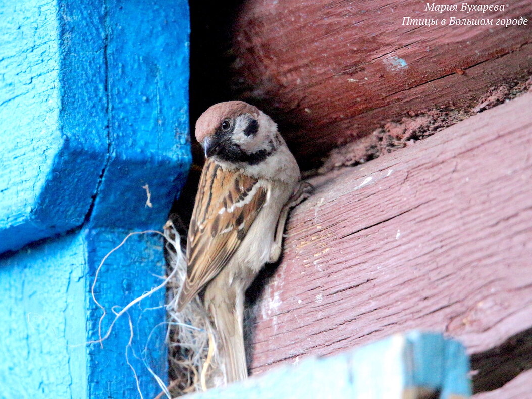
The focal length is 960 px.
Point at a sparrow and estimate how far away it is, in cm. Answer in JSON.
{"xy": [236, 216], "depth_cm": 42.9}
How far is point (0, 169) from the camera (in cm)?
38.6
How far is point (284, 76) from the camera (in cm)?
40.8
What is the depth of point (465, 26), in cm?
35.4
